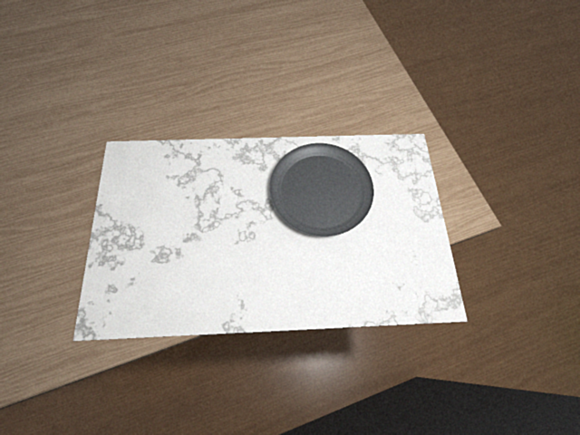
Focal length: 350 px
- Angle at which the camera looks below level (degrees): 68 deg
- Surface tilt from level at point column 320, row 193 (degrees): 0 deg
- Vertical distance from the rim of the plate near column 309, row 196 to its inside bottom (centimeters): 1.3 centimetres
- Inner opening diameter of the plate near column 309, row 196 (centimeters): 19.9 centimetres
